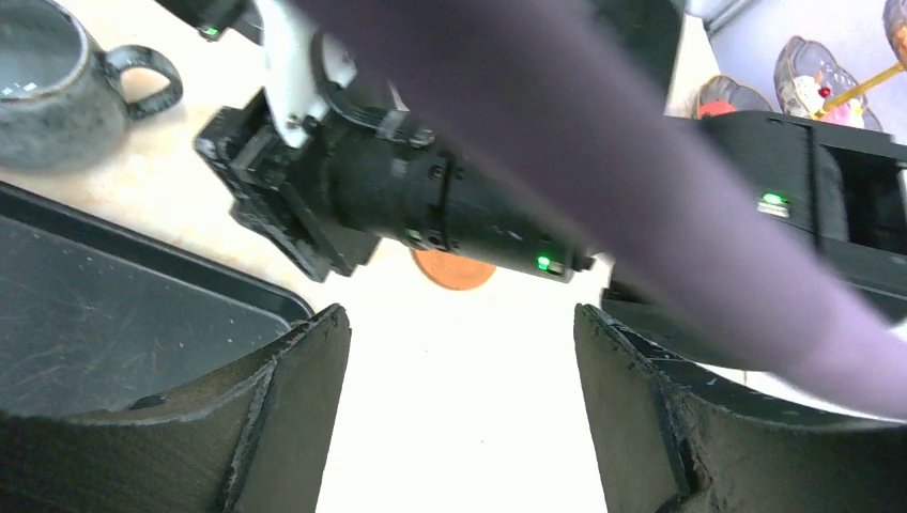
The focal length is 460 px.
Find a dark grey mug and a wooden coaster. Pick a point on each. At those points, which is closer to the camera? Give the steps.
Dark grey mug: at (67, 117), depth ≈ 26.3 cm
Wooden coaster: at (458, 273), depth ≈ 41.7 cm
Depths: 26.3 < 41.7
Closer to the camera: dark grey mug
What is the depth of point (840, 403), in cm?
14.3
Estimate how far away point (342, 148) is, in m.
0.187
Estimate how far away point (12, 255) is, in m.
0.287
